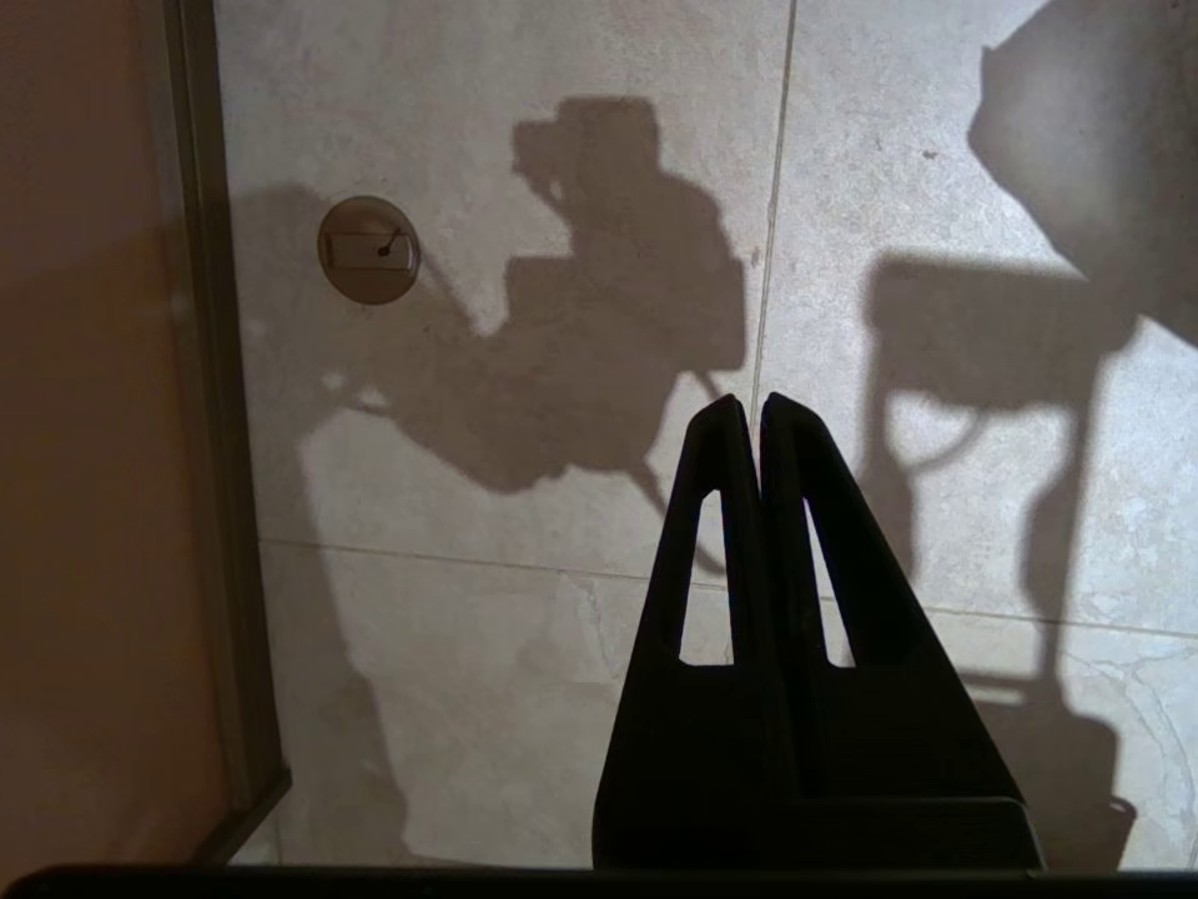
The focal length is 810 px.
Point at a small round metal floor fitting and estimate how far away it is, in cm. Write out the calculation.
Position in the image: (366, 232)
Opposite edges: (368, 196), (368, 304)
Apparent size = 304 - 196 = 108 px
Real size: about 5.9 cm
Depth = focal length * real size / apparent size = 810 * 5.9 / 108 = 44.2 cm
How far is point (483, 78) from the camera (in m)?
0.42
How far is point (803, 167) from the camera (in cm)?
42.2
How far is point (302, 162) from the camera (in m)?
0.45
